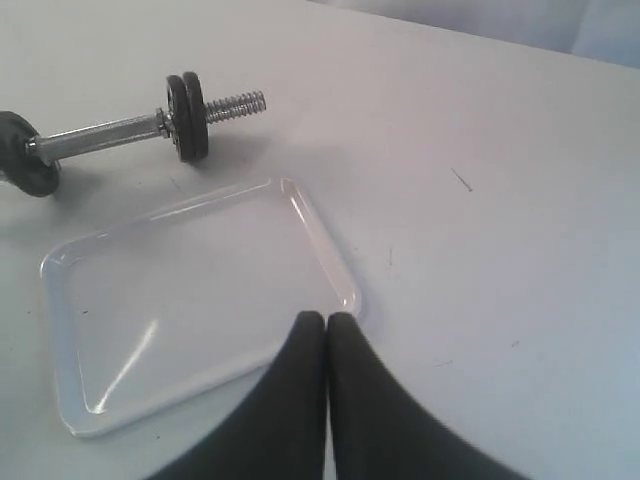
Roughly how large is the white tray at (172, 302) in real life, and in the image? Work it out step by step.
Physical size ≈ 26.6 cm
Edges: (53, 350), (329, 239)
Apparent size = √((329 - 53)² + (350 - 239)²) = 297 px
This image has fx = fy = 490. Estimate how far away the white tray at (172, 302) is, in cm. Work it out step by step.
Depth = focal length · physical size / apparent size = 490 · 26.6 / 297 = 43.9 cm
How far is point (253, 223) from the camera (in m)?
0.51
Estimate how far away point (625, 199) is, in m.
0.53
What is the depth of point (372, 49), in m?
0.69
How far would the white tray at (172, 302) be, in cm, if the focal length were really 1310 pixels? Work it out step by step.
Depth = focal length · physical size / apparent size = 1310 · 26.6 / 297 = 117.3 cm
